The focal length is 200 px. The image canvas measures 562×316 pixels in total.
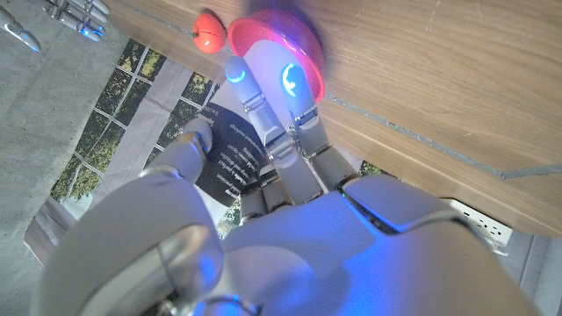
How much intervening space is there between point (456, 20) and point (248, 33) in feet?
0.73

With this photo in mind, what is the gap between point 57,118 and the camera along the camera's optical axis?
764 mm

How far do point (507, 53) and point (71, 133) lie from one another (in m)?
1.24

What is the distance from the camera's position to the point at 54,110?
747 mm

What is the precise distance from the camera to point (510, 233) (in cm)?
46.6

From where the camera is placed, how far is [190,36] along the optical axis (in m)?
0.50

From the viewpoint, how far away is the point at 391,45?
0.725 feet

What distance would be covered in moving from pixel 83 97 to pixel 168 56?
1.279ft

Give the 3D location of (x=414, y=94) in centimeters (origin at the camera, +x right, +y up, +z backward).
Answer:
(18.6, 8.5, -26.6)

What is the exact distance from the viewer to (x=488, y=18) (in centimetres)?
15.6

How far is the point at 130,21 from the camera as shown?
2.134 ft

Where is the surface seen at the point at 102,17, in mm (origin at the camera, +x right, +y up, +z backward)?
(-322, 246, -364)

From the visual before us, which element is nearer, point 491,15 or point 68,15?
point 491,15

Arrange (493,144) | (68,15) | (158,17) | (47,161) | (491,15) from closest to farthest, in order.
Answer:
1. (491,15)
2. (493,144)
3. (68,15)
4. (158,17)
5. (47,161)

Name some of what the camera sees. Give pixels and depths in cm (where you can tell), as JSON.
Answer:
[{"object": "bowl", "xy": [306, 66]}, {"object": "red ball", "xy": [209, 31], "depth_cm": 34.1}, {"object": "dark labelled cruet", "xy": [226, 160]}]

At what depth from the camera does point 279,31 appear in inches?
8.81

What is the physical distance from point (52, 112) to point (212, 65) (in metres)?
0.67

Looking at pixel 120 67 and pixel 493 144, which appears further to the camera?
pixel 120 67
